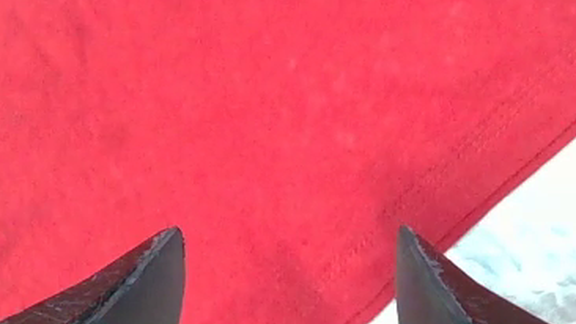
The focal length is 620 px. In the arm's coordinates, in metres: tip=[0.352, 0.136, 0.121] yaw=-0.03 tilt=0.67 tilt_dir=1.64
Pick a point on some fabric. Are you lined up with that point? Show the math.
Fabric: pixel (287, 29)
Spot straight below the gripper: (318, 158)
Offset right in the image ≈ -0.012 m
Offset up in the image ≈ 0.052 m
Image right, in the arm's axes = (cos(yaw), sin(yaw)) = (cos(-0.03), sin(-0.03)) = (1.000, -0.030)
Image up, in the arm's axes = (-sin(yaw), cos(yaw)) = (0.030, 1.000)
Move = offset right · image right + offset up · image up = -0.012 · (1.000, -0.030) + 0.052 · (0.030, 1.000) = (-0.010, 0.052) m
Goal = tip + move = (0.352, 0.136) + (-0.010, 0.052) = (0.342, 0.188) m
Length of the move = √((-0.010)² + 0.052²) = 0.053 m
Lined up (within 0.02 m)? 0.053 ≥ 0.02, so no
